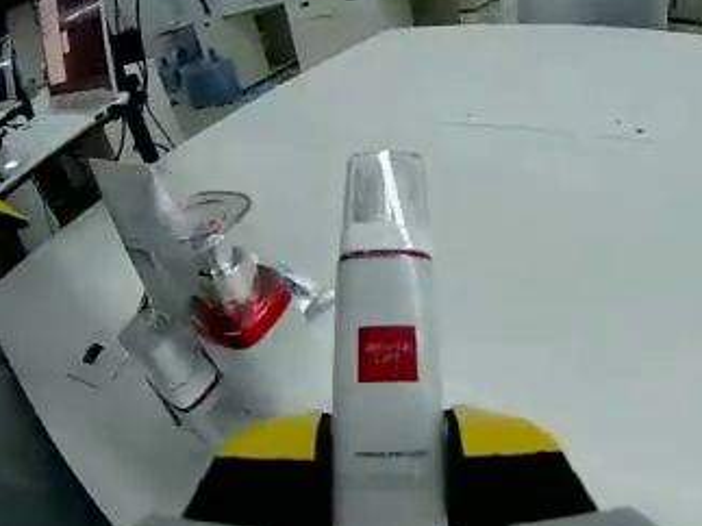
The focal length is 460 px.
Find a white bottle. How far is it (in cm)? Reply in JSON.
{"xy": [385, 427], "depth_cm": 9.8}
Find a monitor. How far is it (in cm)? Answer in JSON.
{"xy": [66, 7], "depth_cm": 58.8}
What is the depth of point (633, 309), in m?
0.279
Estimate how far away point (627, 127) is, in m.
0.494
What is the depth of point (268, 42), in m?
3.636
